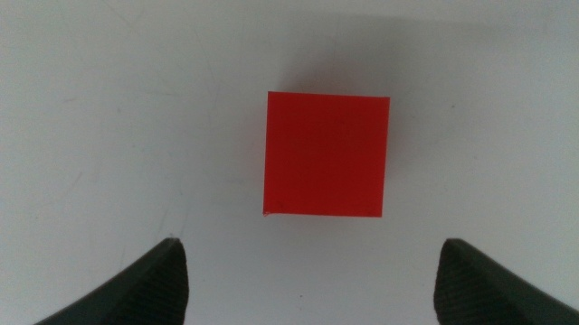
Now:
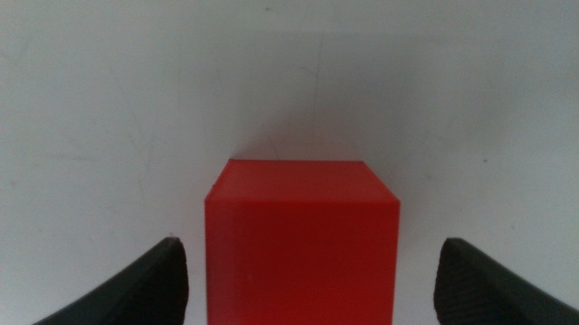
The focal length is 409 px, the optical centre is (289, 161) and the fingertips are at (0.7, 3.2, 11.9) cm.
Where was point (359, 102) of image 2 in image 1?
[364, 62]
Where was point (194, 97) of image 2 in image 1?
[251, 54]
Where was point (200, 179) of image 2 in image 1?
[251, 113]
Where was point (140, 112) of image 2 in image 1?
[213, 63]
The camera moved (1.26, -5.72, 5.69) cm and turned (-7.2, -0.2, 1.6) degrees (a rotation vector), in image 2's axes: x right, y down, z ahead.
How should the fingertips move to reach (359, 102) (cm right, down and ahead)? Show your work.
Match in image 1: (364, 62)
Lens distortion: small
Without the rotation = (364, 62) rotated by (7.2, 0.2, -1.6) degrees = (365, 3)
Disparity in y = 3 - 102 = -99 px
Pixels from centre = 3 - 161 = -158 px
Depth = (focal length × move down - pixels from centre × move ahead) / disparity = (409 × (-5.72) - (-158) × 5.69) / (-99) = (-2339.48 - (-899.02)) / (-99) = -1440.46 / (-99) = 14.6 cm
Right of the camera = (x - centre x) × depth / focal length = (359 - 289) × 14.6 / 409 = 2.5 cm
Down from the camera = (y - centre y) × depth / focal length = (102 - 161) × 14.6 / 409 = -2.1 cm
Offset = (right, down, depth) - fingertips = (2.5, -2.1, 14.6) - (0.7, 3.2, 11.9) = (1.8, -5.3, 2.7) cm
Is that point where the fingertips would close? no
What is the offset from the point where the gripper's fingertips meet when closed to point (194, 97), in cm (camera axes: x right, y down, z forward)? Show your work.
Match in image 1: (251, 54)
Lens distortion: small
Without the rotation = (251, 54) rotated by (7.2, 0.2, -1.6) degrees = (247, -2)
Disparity in y = -2 - 97 = -99 px
Pixels from centre = -2 - 161 = -163 px
Depth = (focal length × move down - pixels from centre × move ahead) / disparity = (409 × (-5.72) - (-163) × 5.69) / (-99) = (-2339.48 - (-927.47)) / (-99) = -1412.01 / (-99) = 14.3 cm
Right of the camera = (x - centre x) × depth / focal length = (194 - 289) × 14.3 / 409 = -3.3 cm
Down from the camera = (y - centre y) × depth / focal length = (97 - 161) × 14.3 / 409 = -2.2 cm
Offset = (right, down, depth) - fingertips = (-3.3, -2.2, 14.3) - (0.7, 3.2, 11.9) = (-4.0, -5.4, 2.4) cm
Is that point where the fingertips would close? no
